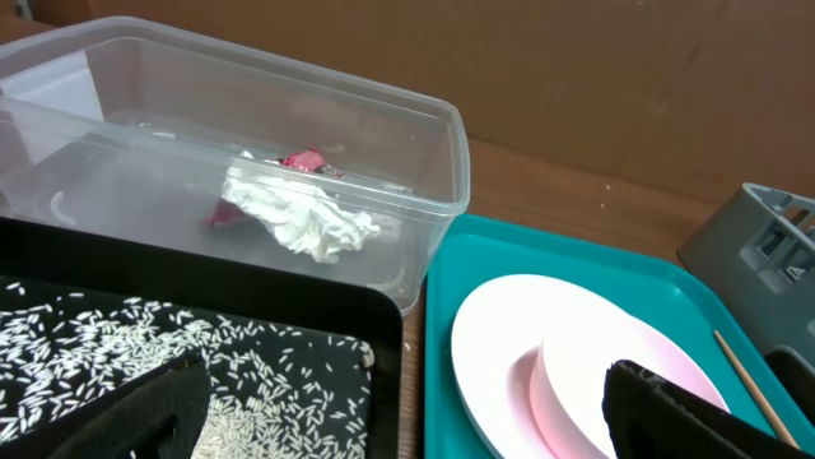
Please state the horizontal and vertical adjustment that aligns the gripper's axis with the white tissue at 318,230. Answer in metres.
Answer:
0.06 to the left, 0.05 down
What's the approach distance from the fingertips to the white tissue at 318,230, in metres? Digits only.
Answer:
0.17
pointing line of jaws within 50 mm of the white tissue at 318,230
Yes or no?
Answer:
No
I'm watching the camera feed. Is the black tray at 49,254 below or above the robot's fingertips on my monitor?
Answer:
Above
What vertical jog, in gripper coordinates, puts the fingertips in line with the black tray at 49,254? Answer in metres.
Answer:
0.05 down
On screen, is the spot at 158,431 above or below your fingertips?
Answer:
Below
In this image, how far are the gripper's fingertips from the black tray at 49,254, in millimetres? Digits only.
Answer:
265
